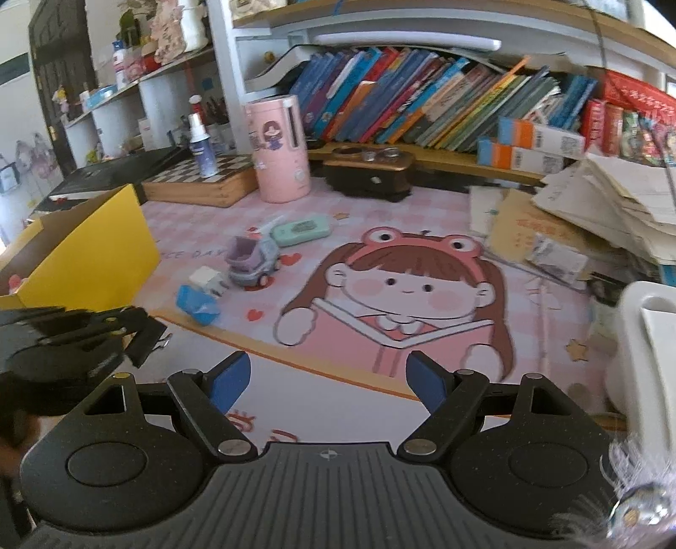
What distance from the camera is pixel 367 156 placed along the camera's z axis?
43.4 centimetres

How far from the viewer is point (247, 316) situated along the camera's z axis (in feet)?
0.96

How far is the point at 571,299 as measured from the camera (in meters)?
0.25

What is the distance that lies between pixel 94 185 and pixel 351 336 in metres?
0.94

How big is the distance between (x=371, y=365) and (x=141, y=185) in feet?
2.12

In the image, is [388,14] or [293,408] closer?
[293,408]

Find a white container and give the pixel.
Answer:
[647,338]

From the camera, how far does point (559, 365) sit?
7.80 inches

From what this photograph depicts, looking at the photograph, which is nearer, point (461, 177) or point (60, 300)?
point (60, 300)

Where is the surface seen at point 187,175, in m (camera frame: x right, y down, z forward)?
(-0.273, -0.204, 0.550)

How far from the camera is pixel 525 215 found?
0.35 metres

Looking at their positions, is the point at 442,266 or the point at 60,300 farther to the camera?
the point at 442,266

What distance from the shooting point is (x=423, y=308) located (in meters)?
0.27

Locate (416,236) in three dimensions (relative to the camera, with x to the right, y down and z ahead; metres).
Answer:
(0.106, -0.052, 0.364)

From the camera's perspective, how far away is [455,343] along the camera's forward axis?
0.778 ft

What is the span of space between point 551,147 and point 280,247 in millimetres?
434

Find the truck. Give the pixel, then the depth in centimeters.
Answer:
[249,262], 30.5 centimeters

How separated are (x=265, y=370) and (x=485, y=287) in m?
0.22

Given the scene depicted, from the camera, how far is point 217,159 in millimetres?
589
